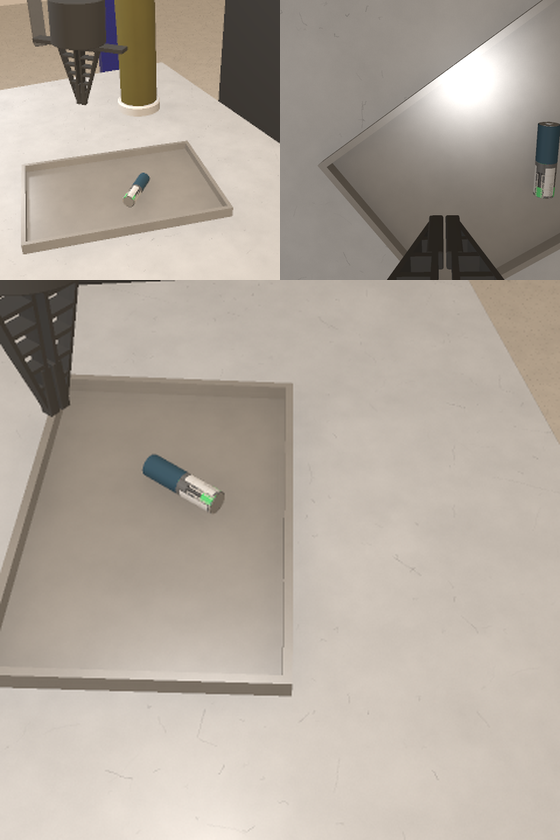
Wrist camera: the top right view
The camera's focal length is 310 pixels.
<question>What's the depth to the tray near (493,136)?</question>
<answer>Approx. 274mm.</answer>
<question>how far is it the battery near (546,159) to the surface at (346,260)</question>
<answer>Approx. 224mm.</answer>
<question>Does the surface at (508,239) or the battery near (546,159) sit farther from the camera?</question>
<answer>The surface at (508,239).</answer>
<question>Give me the range from the camera to the surface at (378,102).</question>
<answer>Approx. 279mm.</answer>
<question>From the surface at (490,15), how far is the tray near (493,136)?</question>
<answer>Approx. 102mm.</answer>
